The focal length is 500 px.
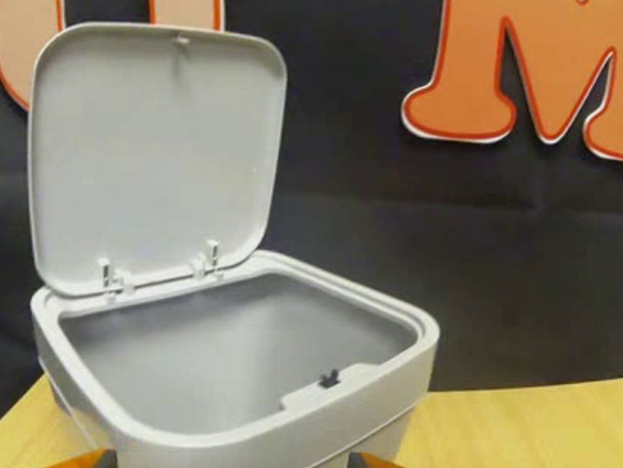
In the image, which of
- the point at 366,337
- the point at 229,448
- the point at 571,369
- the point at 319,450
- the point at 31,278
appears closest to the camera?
the point at 229,448

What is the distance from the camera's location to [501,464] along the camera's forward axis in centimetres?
48.7

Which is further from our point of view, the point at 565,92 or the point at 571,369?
the point at 571,369

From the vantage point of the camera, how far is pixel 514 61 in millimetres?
434

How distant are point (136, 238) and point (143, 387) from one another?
15.9 centimetres

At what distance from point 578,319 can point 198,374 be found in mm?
502

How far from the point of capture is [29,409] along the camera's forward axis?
0.554 meters

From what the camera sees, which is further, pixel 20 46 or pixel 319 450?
pixel 20 46

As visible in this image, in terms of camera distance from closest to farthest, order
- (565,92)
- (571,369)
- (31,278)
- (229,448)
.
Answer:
(229,448), (565,92), (31,278), (571,369)

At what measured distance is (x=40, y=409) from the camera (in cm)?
56.0

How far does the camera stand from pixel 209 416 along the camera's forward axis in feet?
1.549

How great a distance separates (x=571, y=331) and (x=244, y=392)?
0.454 m

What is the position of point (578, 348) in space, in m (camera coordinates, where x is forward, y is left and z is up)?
(0.617, -0.393, -0.183)

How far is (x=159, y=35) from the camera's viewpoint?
0.292 meters

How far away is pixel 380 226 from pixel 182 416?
0.303m

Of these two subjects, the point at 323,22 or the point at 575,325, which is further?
the point at 575,325

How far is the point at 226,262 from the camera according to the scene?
1.354ft

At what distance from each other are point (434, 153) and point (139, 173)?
11.58 inches

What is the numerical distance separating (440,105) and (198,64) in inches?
9.58

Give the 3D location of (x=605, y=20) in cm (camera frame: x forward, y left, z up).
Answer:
(41.0, -33.1, 25.4)

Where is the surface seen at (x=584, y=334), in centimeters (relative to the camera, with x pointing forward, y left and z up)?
(60.6, -39.5, -15.8)

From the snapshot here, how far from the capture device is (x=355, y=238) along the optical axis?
1.722ft

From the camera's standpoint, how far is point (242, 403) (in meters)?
0.490
